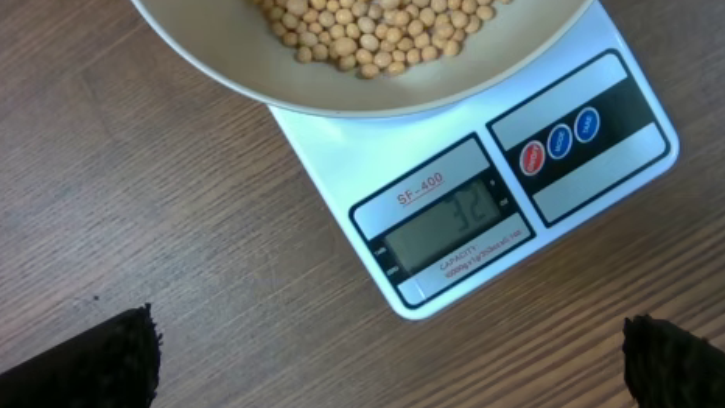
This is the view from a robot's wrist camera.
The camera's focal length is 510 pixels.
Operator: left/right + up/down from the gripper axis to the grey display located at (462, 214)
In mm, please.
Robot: Right: 28 millimetres / down: 50 millimetres.
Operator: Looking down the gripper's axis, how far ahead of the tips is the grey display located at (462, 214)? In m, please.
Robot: 0.125 metres.
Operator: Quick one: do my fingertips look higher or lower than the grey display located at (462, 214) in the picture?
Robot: Lower.
